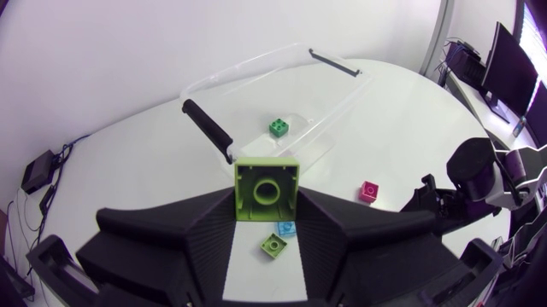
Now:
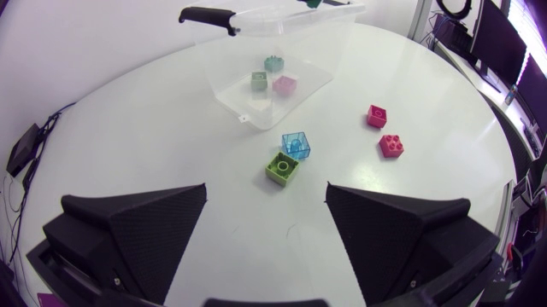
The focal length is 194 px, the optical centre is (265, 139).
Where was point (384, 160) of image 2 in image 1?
hidden
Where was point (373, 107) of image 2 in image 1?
[366, 184]
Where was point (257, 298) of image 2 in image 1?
out of view
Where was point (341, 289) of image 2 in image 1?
out of view
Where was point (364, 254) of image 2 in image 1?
on the gripper
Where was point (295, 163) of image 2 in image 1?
[284, 243]
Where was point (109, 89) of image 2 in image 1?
[122, 129]
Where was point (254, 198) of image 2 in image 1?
[249, 265]
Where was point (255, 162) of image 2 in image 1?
[253, 235]
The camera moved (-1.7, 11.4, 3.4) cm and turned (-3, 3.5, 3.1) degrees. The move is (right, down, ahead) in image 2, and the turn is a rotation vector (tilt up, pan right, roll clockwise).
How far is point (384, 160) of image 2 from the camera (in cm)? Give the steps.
Same point in image 1: hidden, so can't triangulate
Depth ≈ 26.2 cm
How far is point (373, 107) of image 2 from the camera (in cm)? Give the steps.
Same point in image 1: (366, 184)
Lens distortion: too large to triangulate
Depth ≈ 30.8 cm
